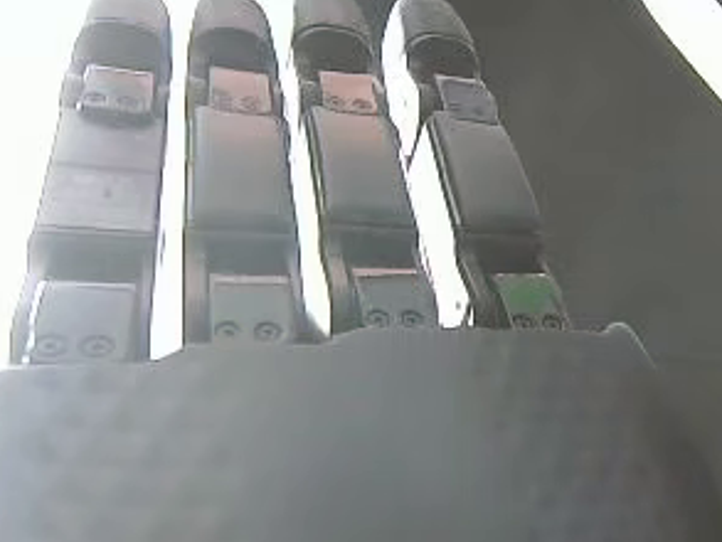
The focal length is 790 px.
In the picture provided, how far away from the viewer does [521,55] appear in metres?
0.99

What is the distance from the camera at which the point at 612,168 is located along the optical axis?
990 millimetres

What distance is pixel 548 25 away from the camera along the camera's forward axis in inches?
38.66

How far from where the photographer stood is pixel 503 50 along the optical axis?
3.241 ft

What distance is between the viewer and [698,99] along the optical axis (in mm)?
961

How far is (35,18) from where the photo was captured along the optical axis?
54.0cm

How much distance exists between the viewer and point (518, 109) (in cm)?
98.9

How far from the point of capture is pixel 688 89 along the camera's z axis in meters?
0.96
